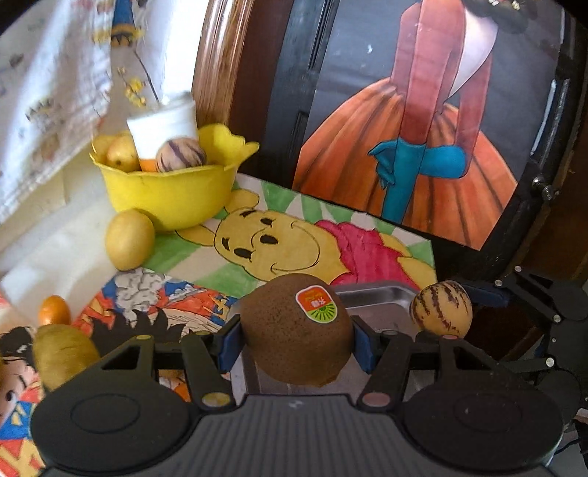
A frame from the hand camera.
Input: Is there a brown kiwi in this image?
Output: yes
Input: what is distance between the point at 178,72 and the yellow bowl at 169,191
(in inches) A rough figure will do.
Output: 11 inches
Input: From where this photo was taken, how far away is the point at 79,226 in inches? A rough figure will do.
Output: 11 inches
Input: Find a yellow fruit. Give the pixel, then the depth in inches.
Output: 129,239, 9 inches
